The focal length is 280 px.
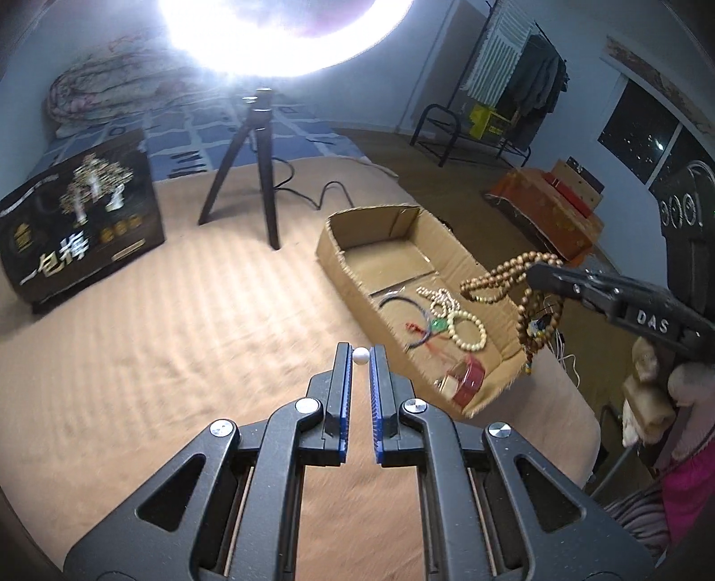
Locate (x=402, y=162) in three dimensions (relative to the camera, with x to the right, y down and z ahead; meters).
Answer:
(0.277, -0.747, 1.589)

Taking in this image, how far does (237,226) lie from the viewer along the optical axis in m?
0.36

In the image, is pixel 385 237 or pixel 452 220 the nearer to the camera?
pixel 385 237

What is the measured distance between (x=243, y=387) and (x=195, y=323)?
0.09m

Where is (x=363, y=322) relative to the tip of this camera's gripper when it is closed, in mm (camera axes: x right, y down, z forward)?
(7, 8, 158)

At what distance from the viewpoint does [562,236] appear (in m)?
1.24

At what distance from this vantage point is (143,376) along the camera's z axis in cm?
19.3

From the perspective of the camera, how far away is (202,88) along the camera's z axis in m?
0.68

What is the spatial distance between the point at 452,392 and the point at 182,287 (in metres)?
0.32

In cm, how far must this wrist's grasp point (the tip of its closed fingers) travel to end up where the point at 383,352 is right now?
2.1

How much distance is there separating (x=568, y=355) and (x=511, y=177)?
1072 millimetres

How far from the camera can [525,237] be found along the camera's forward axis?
1443 millimetres

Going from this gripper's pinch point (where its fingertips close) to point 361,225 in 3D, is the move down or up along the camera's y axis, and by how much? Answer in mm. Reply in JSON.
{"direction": "up", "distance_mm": 110}

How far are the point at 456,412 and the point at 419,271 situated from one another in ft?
0.73

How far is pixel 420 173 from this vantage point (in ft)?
5.08

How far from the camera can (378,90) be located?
161.4 centimetres

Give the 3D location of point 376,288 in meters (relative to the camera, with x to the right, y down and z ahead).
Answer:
(0.022, 0.007, 0.342)

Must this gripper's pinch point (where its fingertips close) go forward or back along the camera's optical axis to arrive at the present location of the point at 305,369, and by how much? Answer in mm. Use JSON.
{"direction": "forward", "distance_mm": 126}

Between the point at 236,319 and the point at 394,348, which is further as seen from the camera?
the point at 236,319

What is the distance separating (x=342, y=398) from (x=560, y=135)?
3.26 m

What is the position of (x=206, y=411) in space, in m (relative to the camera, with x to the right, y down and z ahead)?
(-0.134, 0.115, 0.198)

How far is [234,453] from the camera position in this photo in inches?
2.38

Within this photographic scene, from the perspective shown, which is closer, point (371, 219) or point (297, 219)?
point (371, 219)

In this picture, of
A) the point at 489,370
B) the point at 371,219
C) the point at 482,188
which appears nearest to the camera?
the point at 489,370

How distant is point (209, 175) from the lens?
1.359 feet

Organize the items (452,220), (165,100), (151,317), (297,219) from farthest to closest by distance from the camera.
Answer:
(452,220)
(165,100)
(297,219)
(151,317)

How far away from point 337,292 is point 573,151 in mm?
3078
